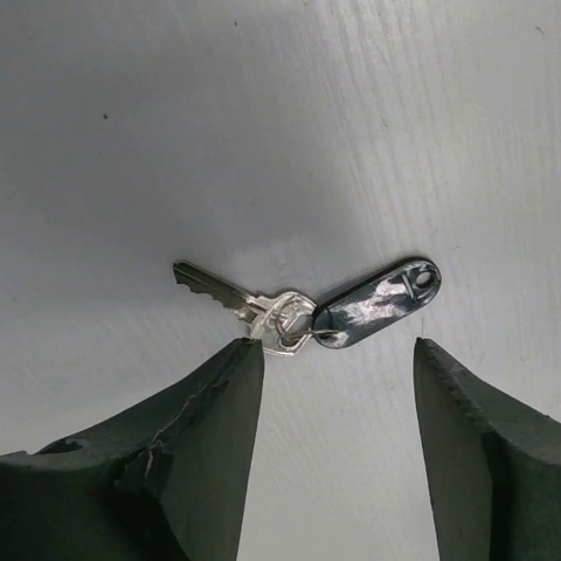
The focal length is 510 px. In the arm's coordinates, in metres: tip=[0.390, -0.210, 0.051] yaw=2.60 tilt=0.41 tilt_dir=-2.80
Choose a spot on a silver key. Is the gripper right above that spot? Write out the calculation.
Silver key: at (268, 314)
Going straight down, the gripper lands at: (314, 293)
Gap right in the picture ≈ -0.016 m
Gap up in the picture ≈ -0.006 m
Picture right, in the arm's axes = (cos(yaw), sin(yaw)) = (cos(2.60), sin(2.60)) = (-0.857, 0.516)
Picture up, in the arm's axes = (-sin(yaw), cos(yaw)) = (-0.516, -0.857)
Move = gap right * picture right + gap up * picture up = -0.016 * (-0.857, 0.516) + (-0.006) * (-0.516, -0.857) = (0.017, -0.003) m
Goal = tip + move = (0.390, -0.210) + (0.017, -0.003) = (0.407, -0.213) m
Distance to move = sqrt(0.017^2 + (-0.003)^2) = 0.017 m
Lined up (within 0.02 m)? 0.017 < 0.02, so yes
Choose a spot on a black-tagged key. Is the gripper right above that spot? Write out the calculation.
Black-tagged key: at (381, 298)
Going straight down, the gripper lands at: (314, 293)
Gap right in the picture ≈ 0.024 m
Gap up in the picture ≈ -0.004 m
Picture right, in the arm's axes = (cos(yaw), sin(yaw)) = (cos(2.60), sin(2.60)) = (-0.857, 0.516)
Picture up, in the arm's axes = (-sin(yaw), cos(yaw)) = (-0.516, -0.857)
Move = gap right * picture right + gap up * picture up = 0.024 * (-0.857, 0.516) + (-0.004) * (-0.516, -0.857) = (-0.019, 0.016) m
Goal = tip + move = (0.390, -0.210) + (-0.019, 0.016) = (0.371, -0.194) m
Distance to move = sqrt((-0.019)^2 + 0.016^2) = 0.025 m
Lined up (within 0.02 m)? 0.025 >= 0.02, so no
